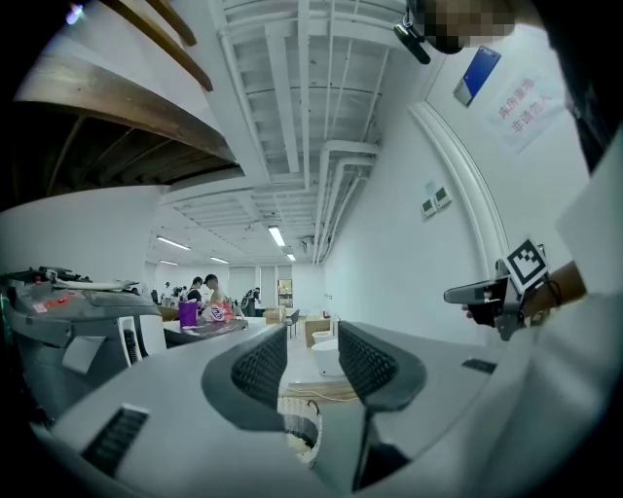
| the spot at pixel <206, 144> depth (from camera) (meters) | 0.76 |
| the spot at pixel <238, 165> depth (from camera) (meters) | 1.51 |
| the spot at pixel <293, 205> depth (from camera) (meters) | 2.54 |
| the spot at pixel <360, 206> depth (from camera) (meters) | 1.75 |
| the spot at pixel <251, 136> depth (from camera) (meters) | 1.02 |
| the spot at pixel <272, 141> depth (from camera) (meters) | 1.31 |
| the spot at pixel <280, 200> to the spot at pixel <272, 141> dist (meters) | 1.09 |
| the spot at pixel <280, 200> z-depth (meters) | 2.35 |
